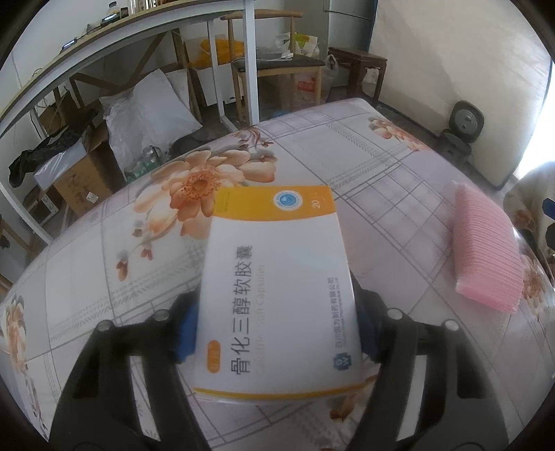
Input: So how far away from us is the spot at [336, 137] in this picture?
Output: Approx. 22.6 centimeters
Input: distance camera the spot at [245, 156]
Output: Approx. 20.1 centimeters
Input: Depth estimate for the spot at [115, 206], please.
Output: Approx. 16.4 centimeters
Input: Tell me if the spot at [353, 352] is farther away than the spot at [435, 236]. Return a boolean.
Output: False
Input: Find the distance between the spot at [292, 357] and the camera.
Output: Approx. 7.3 centimeters
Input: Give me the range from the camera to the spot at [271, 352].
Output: Approx. 7.4 centimeters
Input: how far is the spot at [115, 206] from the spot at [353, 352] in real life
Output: Approx. 22.2 centimeters
